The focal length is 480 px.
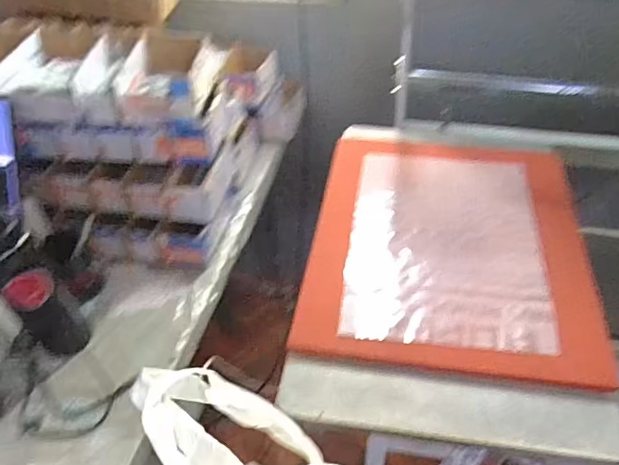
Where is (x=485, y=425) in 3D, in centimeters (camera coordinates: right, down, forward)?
(20.3, 22.2, 54.1)

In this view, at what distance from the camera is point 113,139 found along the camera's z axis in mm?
820

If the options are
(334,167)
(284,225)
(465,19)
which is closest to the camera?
(334,167)

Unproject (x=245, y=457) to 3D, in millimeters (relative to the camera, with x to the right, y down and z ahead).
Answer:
(-72, 255, 551)

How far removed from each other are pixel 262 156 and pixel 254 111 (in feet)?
0.338

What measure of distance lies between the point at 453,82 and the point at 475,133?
0.444 feet

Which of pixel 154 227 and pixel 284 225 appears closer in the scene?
pixel 154 227

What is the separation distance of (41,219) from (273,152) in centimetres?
50.8

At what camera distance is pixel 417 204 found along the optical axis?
771 millimetres

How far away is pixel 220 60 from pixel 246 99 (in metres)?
0.171

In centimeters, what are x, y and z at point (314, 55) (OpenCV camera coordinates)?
(1.5, -41.9, 114.3)

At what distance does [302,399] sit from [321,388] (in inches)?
1.10

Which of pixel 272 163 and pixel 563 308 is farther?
pixel 272 163

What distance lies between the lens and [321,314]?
0.644 meters

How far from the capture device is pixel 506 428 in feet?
1.759

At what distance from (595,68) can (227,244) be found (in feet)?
2.724

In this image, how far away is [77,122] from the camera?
823mm

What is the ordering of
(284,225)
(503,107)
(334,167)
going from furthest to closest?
1. (284,225)
2. (503,107)
3. (334,167)

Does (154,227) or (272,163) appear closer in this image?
(154,227)

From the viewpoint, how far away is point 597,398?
0.537m

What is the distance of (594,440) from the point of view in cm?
51.0

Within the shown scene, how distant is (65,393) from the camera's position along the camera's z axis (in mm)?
732

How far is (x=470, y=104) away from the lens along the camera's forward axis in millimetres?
1123
